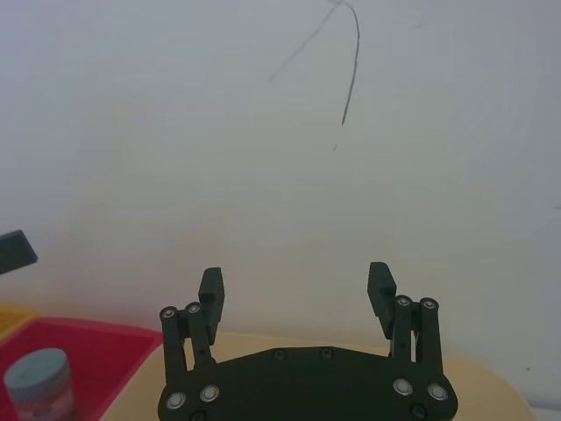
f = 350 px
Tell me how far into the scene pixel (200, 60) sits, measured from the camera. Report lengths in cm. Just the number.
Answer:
31.5
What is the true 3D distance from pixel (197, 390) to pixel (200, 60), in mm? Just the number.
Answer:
290
